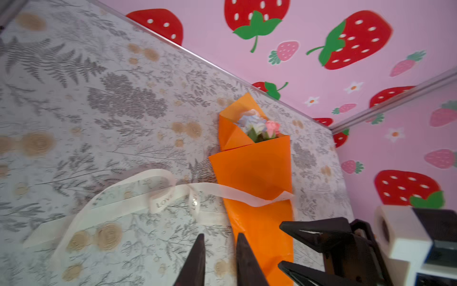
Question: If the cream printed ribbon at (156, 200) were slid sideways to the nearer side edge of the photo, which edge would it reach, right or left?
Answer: Left.

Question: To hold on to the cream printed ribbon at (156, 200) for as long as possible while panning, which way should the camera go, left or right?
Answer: Left.

